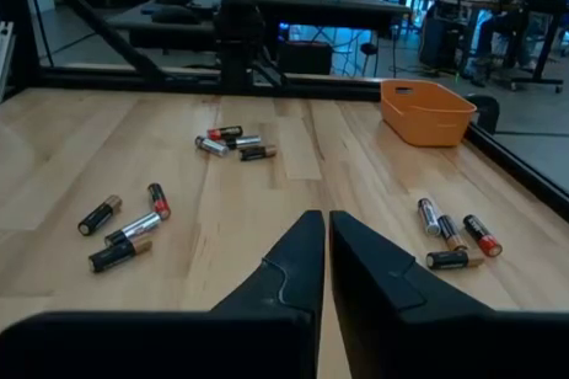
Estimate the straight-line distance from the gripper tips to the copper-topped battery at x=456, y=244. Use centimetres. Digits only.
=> 29.1
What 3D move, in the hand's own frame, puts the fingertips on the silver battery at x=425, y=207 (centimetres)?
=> 13.3 right, 13.2 down, 26.7 forward
